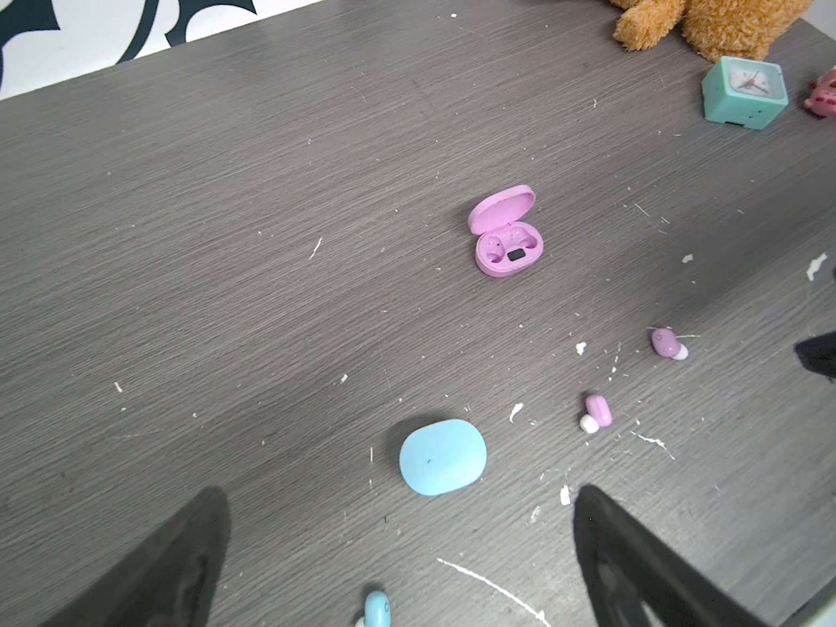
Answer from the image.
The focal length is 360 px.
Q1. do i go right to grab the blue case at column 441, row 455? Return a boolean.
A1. true

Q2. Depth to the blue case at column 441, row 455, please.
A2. approx. 23.4 centimetres

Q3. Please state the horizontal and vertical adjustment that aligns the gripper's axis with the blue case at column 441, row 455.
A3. right: 3.2 centimetres and down: 9.9 centimetres

